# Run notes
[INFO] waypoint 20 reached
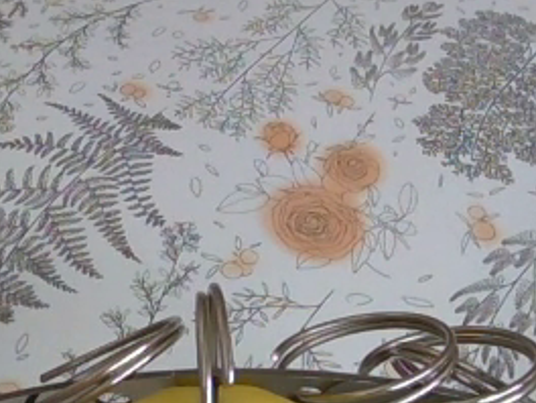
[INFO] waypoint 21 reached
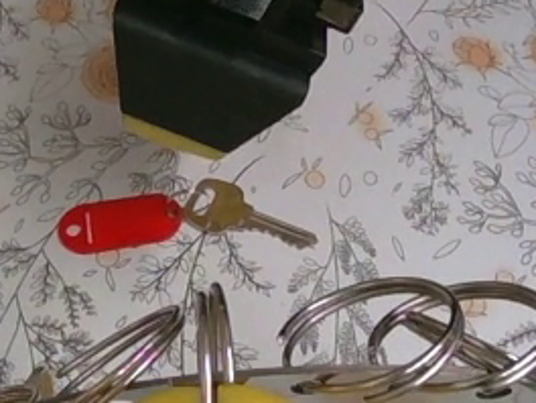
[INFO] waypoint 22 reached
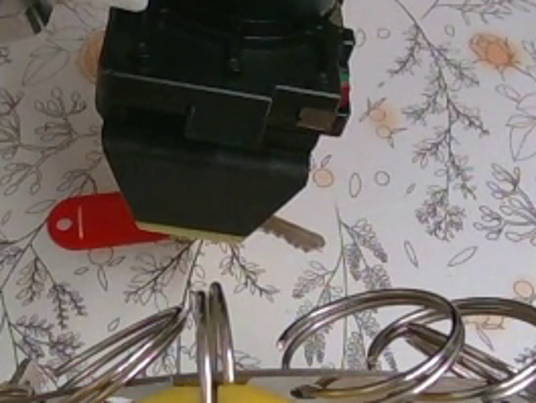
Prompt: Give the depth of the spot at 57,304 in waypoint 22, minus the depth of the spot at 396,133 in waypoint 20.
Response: -5.6 inches

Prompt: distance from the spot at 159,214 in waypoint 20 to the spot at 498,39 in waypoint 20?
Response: ~9.7 inches

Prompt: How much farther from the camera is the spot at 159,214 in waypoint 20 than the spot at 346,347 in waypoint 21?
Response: 2.5 inches

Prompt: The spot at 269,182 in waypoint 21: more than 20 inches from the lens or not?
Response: no

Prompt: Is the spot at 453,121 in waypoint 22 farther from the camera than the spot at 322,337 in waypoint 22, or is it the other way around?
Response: the spot at 453,121 in waypoint 22

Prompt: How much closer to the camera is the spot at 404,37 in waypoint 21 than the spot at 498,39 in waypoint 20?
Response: 4.1 inches

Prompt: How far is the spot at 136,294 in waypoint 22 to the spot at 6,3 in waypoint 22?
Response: ~4.6 inches

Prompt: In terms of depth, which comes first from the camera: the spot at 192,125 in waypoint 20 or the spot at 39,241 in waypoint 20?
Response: the spot at 39,241 in waypoint 20

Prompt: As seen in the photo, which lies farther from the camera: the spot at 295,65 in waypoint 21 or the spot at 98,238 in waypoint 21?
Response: the spot at 98,238 in waypoint 21

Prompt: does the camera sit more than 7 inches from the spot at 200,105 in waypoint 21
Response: yes

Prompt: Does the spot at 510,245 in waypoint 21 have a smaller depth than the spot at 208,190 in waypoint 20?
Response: yes

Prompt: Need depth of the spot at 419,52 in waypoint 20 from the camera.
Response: ~18.3 inches

